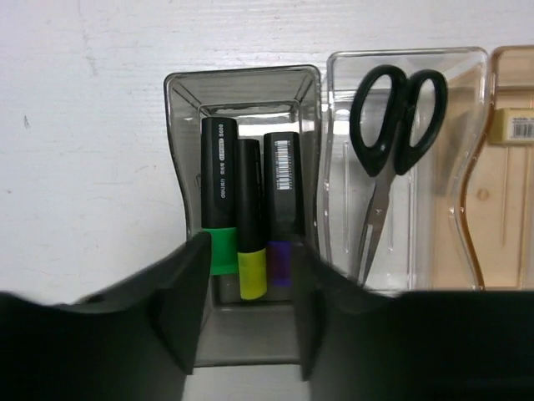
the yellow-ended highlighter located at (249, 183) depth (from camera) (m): 0.217
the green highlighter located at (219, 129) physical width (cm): 2.2
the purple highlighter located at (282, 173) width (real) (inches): 1.0
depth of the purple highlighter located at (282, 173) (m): 0.217
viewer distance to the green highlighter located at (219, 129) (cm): 21.5
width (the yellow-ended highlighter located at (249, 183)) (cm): 1.8
